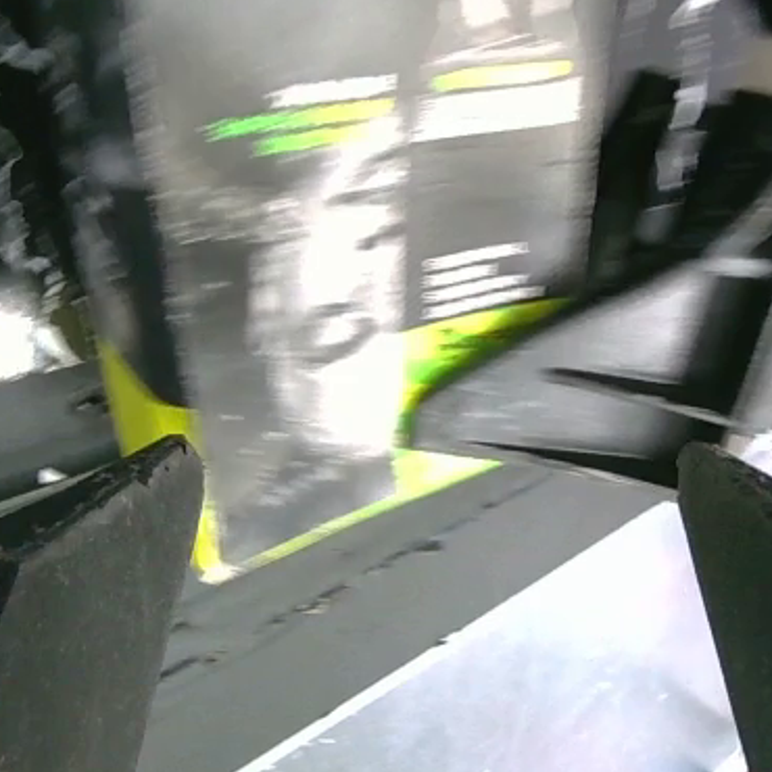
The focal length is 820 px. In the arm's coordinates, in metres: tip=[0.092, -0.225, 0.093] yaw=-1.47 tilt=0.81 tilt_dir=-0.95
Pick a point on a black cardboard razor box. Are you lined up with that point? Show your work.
Black cardboard razor box: at (330, 69)
Spot straight below the gripper: (333, 387)
Gap right in the picture ≈ 0.004 m
Gap up in the picture ≈ 0.064 m
Picture right, in the arm's axes = (cos(yaw), sin(yaw)) = (cos(-1.47), sin(-1.47)) = (0.101, -0.995)
Picture up, in the arm's axes = (-sin(yaw), cos(yaw)) = (0.995, 0.101)
Move = gap right * picture right + gap up * picture up = 0.004 * (0.101, -0.995) + 0.064 * (0.995, 0.101) = (0.064, 0.002) m
Target = tip + move = (0.092, -0.225) + (0.064, 0.002) = (0.156, -0.223) m
Distance to move = sqrt(0.064^2 + 0.002^2) = 0.064 m
Lined up (within 0.02 m)? 0.064 >= 0.02, so no
